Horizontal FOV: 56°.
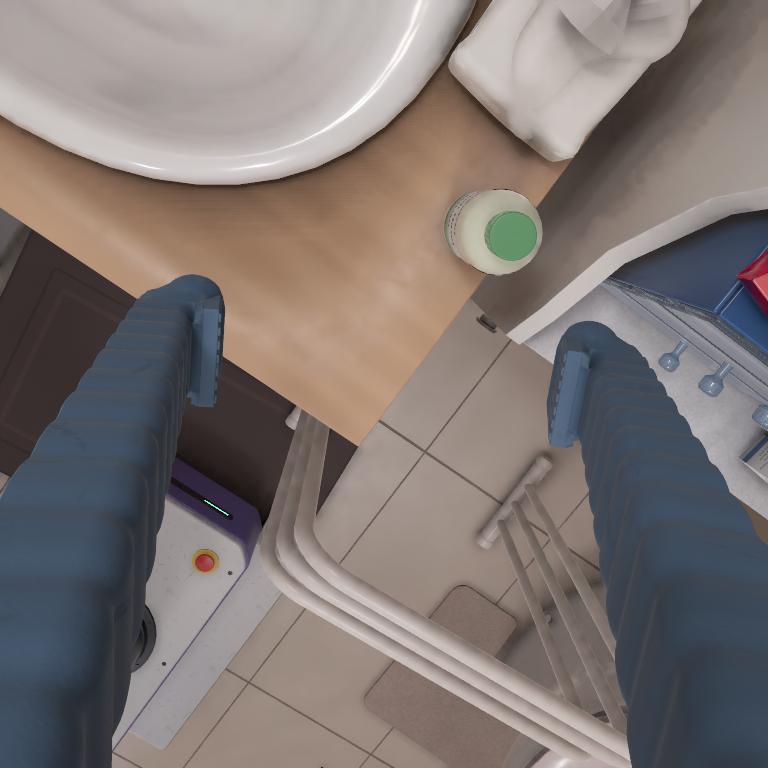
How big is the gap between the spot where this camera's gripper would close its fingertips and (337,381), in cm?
30.7

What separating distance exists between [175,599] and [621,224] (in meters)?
1.071

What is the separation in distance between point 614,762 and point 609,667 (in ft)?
1.886

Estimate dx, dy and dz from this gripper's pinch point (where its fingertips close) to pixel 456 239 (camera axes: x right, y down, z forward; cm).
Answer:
(4.6, -8.3, 17.2)

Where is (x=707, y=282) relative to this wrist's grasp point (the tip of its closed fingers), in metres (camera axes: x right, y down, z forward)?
(0.183, -0.047, 0.112)

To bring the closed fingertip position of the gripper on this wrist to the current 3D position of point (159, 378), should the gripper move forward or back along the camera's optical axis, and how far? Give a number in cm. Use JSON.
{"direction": "back", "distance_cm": 12.1}

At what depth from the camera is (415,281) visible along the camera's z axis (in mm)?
587

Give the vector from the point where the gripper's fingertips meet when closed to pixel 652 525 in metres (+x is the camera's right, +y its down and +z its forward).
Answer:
(0.048, 0.038, -0.167)

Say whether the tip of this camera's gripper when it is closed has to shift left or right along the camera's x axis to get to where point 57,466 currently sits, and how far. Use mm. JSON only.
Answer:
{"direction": "left", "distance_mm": 58}

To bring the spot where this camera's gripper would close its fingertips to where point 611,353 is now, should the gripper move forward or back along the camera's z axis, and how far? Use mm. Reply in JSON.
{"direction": "back", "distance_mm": 26}

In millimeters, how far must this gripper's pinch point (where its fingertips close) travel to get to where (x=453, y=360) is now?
1149

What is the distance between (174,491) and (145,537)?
3.988ft

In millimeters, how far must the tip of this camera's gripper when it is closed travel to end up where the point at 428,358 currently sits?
1143

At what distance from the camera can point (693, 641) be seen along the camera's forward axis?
10.0 centimetres

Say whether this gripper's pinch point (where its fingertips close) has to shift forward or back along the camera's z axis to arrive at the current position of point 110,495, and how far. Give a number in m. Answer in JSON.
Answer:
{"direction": "back", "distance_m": 0.185}

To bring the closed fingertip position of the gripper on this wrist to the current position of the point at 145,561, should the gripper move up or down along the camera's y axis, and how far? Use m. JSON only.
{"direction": "down", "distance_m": 0.043}

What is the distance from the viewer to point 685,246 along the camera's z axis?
472mm

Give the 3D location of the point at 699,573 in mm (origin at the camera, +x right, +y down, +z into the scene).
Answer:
(51, 30, 117)

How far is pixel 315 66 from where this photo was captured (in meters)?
0.582

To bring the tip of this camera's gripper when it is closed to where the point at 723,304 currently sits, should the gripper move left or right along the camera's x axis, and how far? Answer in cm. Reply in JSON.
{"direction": "right", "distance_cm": 18.0}
